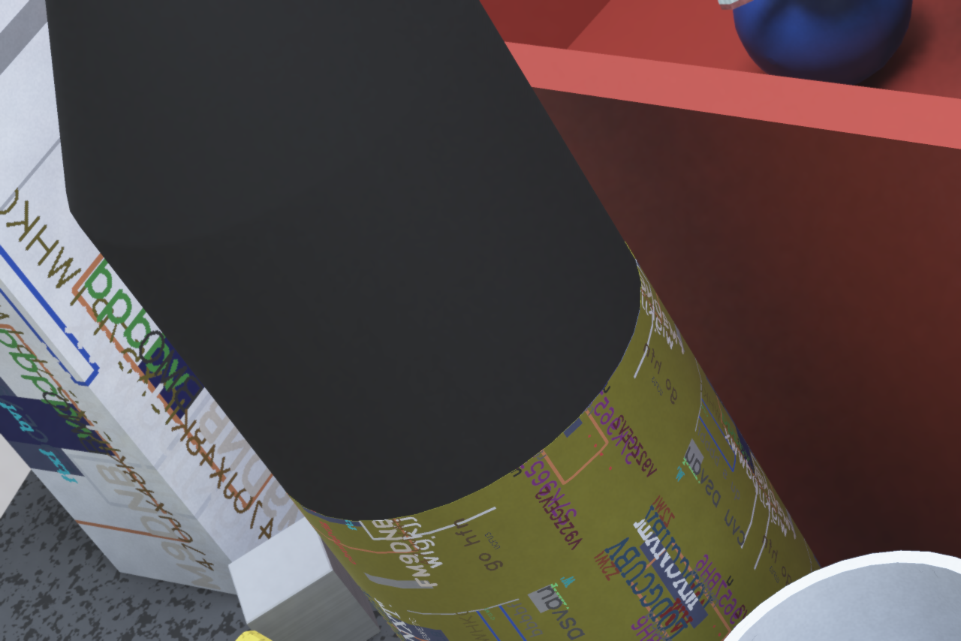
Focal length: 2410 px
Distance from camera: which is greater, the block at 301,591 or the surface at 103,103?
the block at 301,591
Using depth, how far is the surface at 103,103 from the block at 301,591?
around 277 mm
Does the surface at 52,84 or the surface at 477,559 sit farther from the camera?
the surface at 52,84
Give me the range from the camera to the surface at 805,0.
around 740 mm
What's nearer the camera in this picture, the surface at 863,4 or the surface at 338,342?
the surface at 338,342
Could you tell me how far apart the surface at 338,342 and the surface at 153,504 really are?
around 291 mm
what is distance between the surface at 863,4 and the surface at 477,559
around 320 mm
